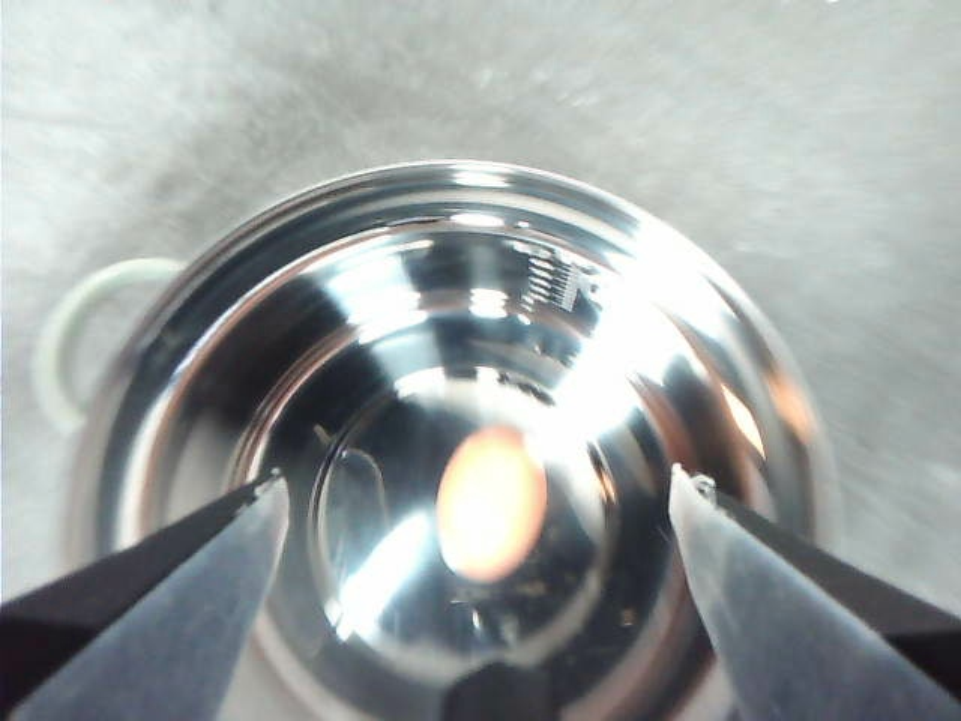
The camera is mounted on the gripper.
Hey, how wide's the egg at pixel (491, 503)?
Answer:
4.6 centimeters
i need the depth for the egg at pixel (491, 503)
Answer:
27.5 centimeters
Please, the length of the egg at pixel (491, 503)?
Answer:
6.6 centimeters
